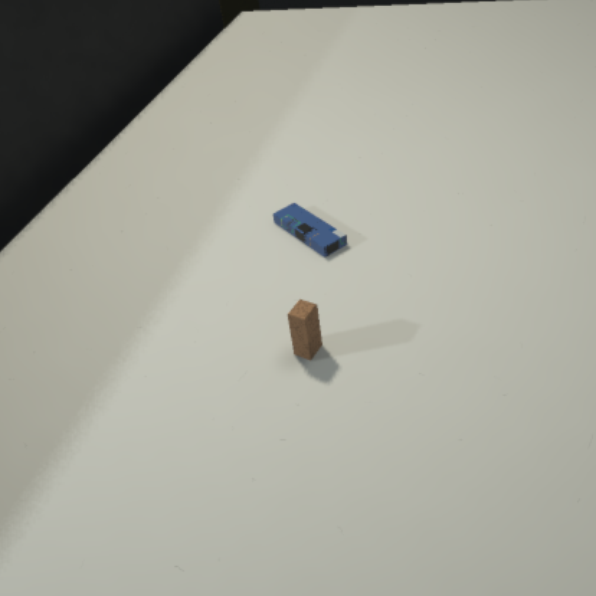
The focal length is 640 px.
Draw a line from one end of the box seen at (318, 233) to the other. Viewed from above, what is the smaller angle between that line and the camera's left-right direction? about 52 degrees
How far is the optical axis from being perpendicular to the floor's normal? about 42 degrees
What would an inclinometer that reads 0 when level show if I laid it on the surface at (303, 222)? about 1 degree
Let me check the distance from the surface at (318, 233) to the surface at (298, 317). about 18.4 cm
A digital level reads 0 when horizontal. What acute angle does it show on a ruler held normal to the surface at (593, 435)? about 90 degrees
